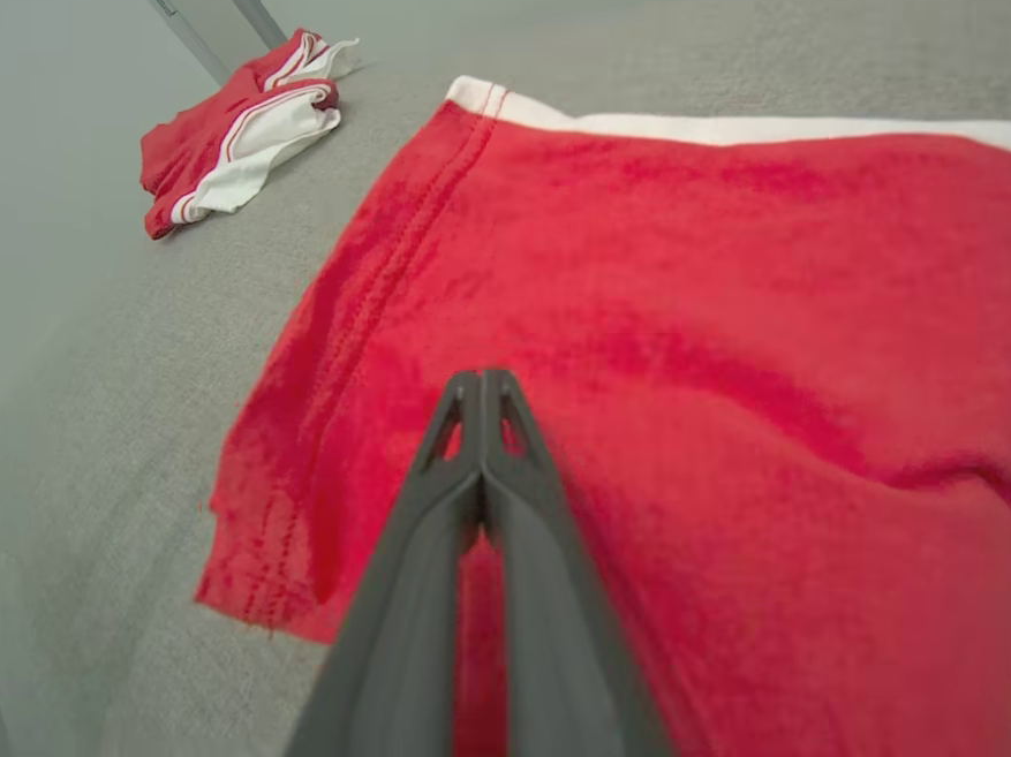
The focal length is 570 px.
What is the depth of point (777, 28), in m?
0.24
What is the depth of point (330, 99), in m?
0.40
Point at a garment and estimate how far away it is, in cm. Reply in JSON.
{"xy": [211, 153], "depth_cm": 42.0}
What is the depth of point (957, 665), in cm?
7.8
